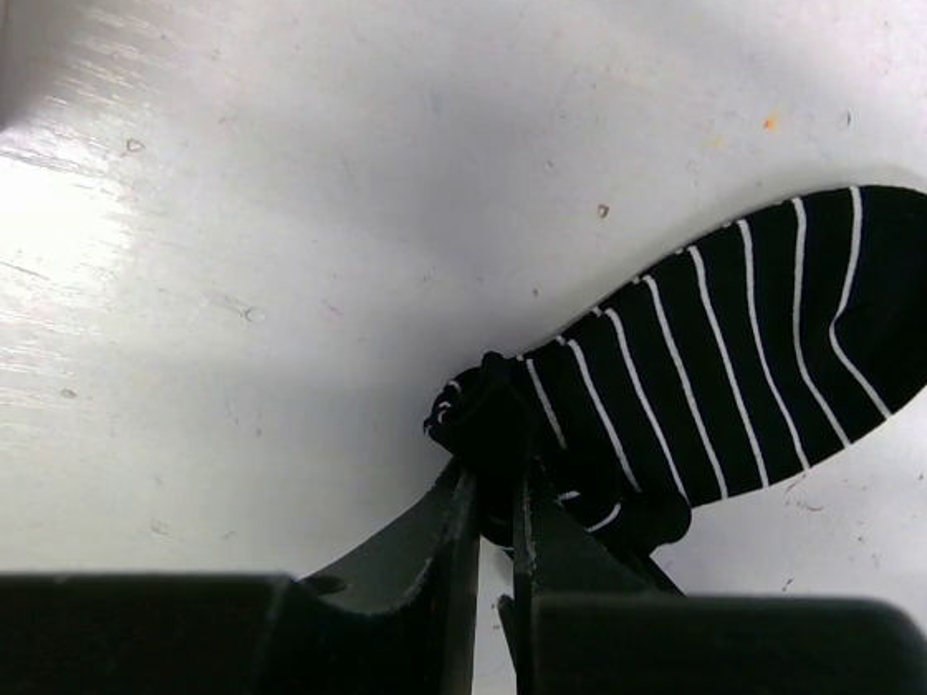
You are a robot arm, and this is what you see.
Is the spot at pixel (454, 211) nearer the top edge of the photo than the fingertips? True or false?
true

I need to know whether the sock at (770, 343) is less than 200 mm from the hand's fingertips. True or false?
true

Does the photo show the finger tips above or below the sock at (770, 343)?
below

